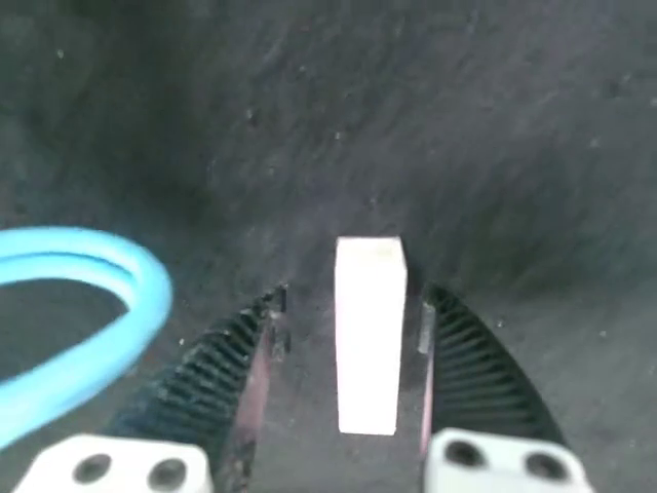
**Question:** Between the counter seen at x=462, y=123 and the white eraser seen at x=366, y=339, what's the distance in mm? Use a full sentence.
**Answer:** The vector from the counter seen at x=462, y=123 to the white eraser seen at x=366, y=339 has a length of 61 mm.

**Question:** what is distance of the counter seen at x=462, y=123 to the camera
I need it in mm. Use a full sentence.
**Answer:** The counter seen at x=462, y=123 has a depth from the camera of 101 mm.

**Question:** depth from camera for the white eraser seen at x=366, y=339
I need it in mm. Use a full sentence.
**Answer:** The depth of the white eraser seen at x=366, y=339 is 126 mm.

